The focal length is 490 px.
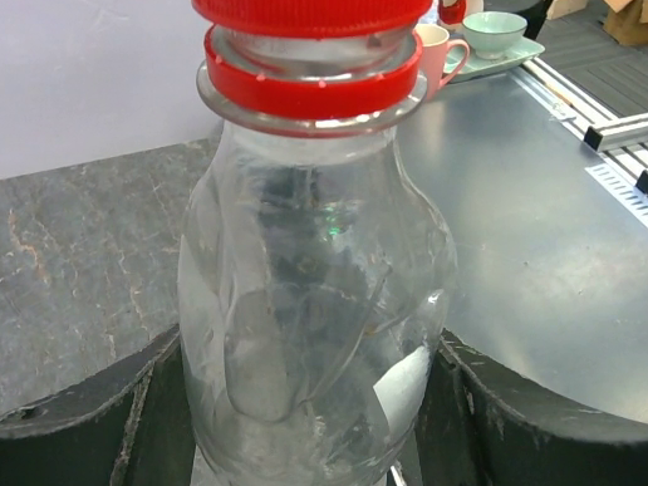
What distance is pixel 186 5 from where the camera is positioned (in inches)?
27.96

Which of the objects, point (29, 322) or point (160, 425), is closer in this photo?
point (160, 425)

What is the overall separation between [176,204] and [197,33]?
0.265 m

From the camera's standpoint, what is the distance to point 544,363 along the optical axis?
485 mm

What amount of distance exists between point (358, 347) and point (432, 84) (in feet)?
2.626

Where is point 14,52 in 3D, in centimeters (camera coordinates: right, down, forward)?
(-43.6, -26.9, 68.5)

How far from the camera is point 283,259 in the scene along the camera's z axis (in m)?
0.083

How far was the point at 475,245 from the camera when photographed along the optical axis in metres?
0.603

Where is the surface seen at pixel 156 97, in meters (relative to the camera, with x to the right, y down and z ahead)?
(-0.267, -0.232, 0.783)

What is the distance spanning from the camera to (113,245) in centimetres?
63.9

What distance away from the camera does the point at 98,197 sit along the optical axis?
2.340ft

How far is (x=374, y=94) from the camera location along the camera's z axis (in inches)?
2.71

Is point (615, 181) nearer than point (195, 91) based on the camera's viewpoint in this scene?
Yes

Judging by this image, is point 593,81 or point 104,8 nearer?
point 104,8

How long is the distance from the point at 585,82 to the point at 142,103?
234.5 centimetres

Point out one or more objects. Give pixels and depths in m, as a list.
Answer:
- bottle [307,330]: 0.086 m

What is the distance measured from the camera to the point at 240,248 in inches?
3.40

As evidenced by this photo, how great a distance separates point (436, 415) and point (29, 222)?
723 millimetres
